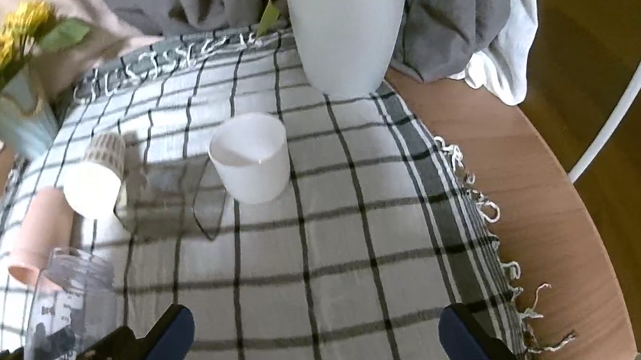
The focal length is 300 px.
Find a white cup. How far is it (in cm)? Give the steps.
Location: (247, 150)
Edges: (244, 114), (254, 203)
Span in the image = sqrt((254 - 244)^2 + (203 - 114)^2) = 90 px
Actual span: about 8.4 cm
Distance from the camera = focal length * actual span / span in the image = 300 * 8.4 / 90 = 28.0 cm
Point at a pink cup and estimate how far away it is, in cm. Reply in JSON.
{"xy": [57, 227], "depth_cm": 23.8}
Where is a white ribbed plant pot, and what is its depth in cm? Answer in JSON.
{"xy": [345, 29], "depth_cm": 27.5}
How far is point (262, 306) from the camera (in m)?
0.235
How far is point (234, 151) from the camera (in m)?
0.257
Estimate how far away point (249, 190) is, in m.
0.260
